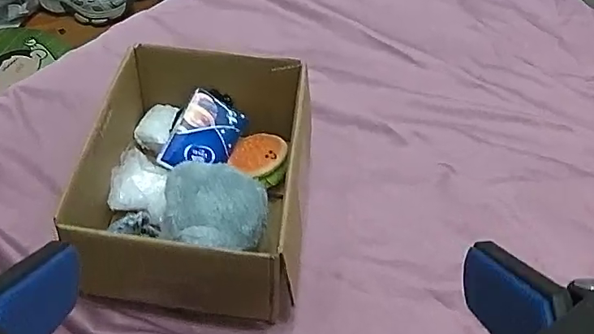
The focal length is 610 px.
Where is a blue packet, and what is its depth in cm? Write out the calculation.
Position in the image: (205, 131)
Edge pixels: (174, 122), (229, 154)
Span in the image = sqrt((229 - 174)^2 + (154 - 122)^2) = 64 px
Real span: about 5.2 cm
Distance from the camera = focal length * real span / span in the image = 610 * 5.2 / 64 = 49.6 cm
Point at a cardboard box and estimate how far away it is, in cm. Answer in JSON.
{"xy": [255, 285], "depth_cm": 37.9}
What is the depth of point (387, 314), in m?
0.42
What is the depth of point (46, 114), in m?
0.56
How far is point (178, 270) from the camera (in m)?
0.38
